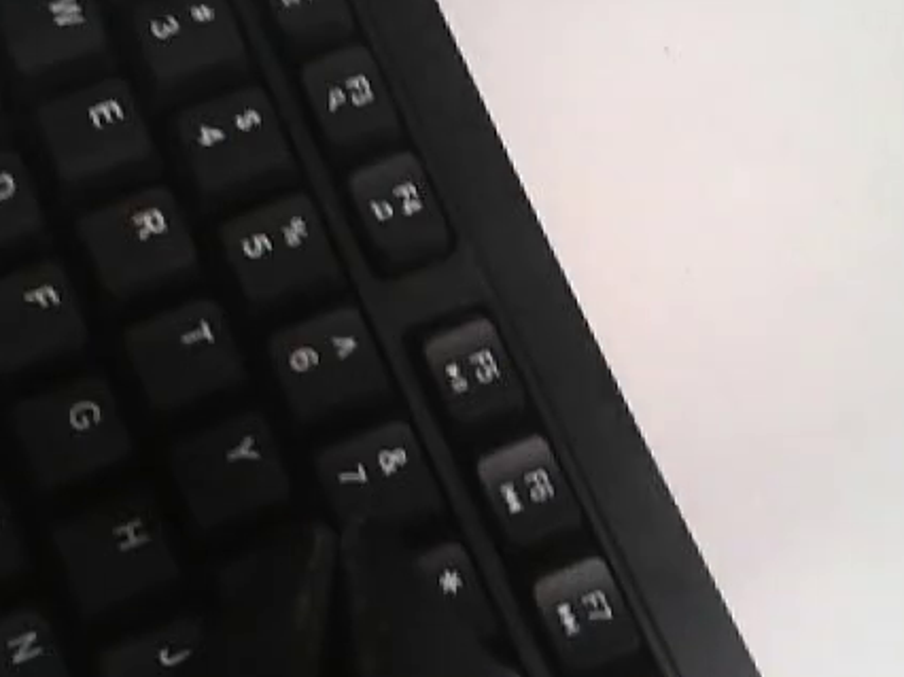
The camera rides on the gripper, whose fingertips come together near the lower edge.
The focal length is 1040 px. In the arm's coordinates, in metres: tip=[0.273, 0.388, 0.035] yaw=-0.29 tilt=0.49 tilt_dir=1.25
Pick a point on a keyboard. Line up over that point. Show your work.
Keyboard: at (28, 213)
Where the gripper would land: (325, 627)
Offset right in the picture ≈ -0.046 m
Offset up in the picture ≈ 0.059 m
Picture right, in the arm's axes = (cos(yaw), sin(yaw)) = (cos(-0.29), sin(-0.29)) = (0.958, -0.286)
Picture up, in the arm's axes = (-sin(yaw), cos(yaw)) = (0.286, 0.958)
Move = offset right × picture right + offset up × picture up = -0.046 × (0.958, -0.286) + 0.059 × (0.286, 0.958) = (-0.027, 0.070) m
Target = tip + move = (0.273, 0.388) + (-0.027, 0.070) = (0.246, 0.458) m
Distance to move = √((-0.027)² + 0.070²) = 0.075 m
Lined up already (within 0.02 m)? 0.075 ≥ 0.02, so no
